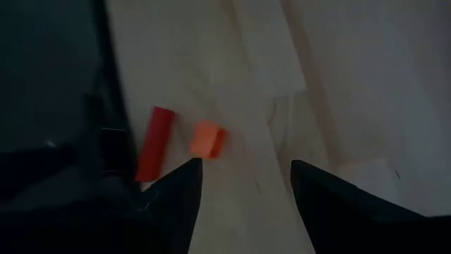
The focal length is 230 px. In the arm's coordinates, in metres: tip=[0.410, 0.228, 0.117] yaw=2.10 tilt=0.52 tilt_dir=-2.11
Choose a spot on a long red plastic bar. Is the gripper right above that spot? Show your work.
Long red plastic bar: at (154, 143)
Spot straight below the gripper: (270, 158)
Gap right in the picture ≈ -0.109 m
Gap up in the picture ≈ 0.015 m
Picture right, in the arm's axes = (cos(yaw), sin(yaw)) = (cos(2.10), sin(2.10)) = (-0.505, 0.863)
Picture up, in the arm's axes = (-sin(yaw), cos(yaw)) = (-0.863, -0.505)
Move = gap right · picture right + gap up · picture up = -0.109 · (-0.505, 0.863) + 0.015 · (-0.863, -0.505) = (0.042, -0.102) m
New position = tip + move = (0.410, 0.228) + (0.042, -0.102) = (0.452, 0.126) m
Distance to move = √(0.042² + (-0.102)²) = 0.110 m
Lined up (within 0.02 m)? 0.110 ≥ 0.02, so no
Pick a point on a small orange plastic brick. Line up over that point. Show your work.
Small orange plastic brick: at (208, 138)
Spot straight below the gripper: (270, 158)
Gap right in the picture ≈ -0.052 m
Gap up in the picture ≈ 0.019 m
Picture right, in the arm's axes = (cos(yaw), sin(yaw)) = (cos(2.10), sin(2.10)) = (-0.505, 0.863)
Picture up, in the arm's axes = (-sin(yaw), cos(yaw)) = (-0.863, -0.505)
Move = gap right · picture right + gap up · picture up = -0.052 · (-0.505, 0.863) + 0.019 · (-0.863, -0.505) = (0.010, -0.054) m
New position = tip + move = (0.410, 0.228) + (0.010, -0.054) = (0.420, 0.174) m
Distance to move = √(0.010² + (-0.054)²) = 0.055 m
Lined up to begin with (within 0.02 m)? 0.055 ≥ 0.02, so no
